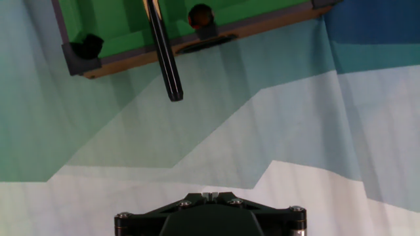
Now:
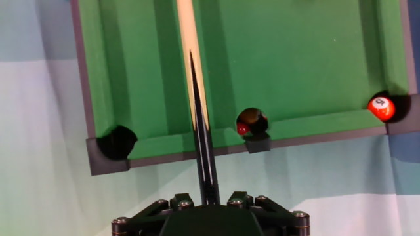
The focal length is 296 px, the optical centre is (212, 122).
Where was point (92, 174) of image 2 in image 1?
[71, 73]
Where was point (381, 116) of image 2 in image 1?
out of view
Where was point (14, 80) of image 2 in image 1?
out of view
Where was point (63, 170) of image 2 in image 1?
[50, 89]
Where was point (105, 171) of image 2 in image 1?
[81, 70]
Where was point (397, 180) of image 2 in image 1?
[337, 61]
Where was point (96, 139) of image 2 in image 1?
[70, 43]
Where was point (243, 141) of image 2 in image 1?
[194, 29]
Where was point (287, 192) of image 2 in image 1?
[244, 84]
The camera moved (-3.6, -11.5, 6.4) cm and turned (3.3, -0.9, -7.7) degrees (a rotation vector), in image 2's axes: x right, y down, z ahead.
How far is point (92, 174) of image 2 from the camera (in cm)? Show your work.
In image 1: (71, 73)
Lens distortion: small
Without the rotation = (71, 73) rotated by (-3.3, 0.9, 7.7) degrees = (85, 73)
Shift in y = 73 - 174 = -101 px
Pixels from centre = 73 - 122 = -49 px
Depth = (focal length * move down - pixels from centre * move ahead) / shift = (296 * (-11.5) - (-49) * 6.4) / (-101) = (-3404 - (-313.6)) / (-101) = -3090.4 / (-101) = 30.6 cm
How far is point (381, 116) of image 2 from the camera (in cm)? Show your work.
In image 1: out of view, so can't triangulate
Estimated depth ~ 31.5 cm
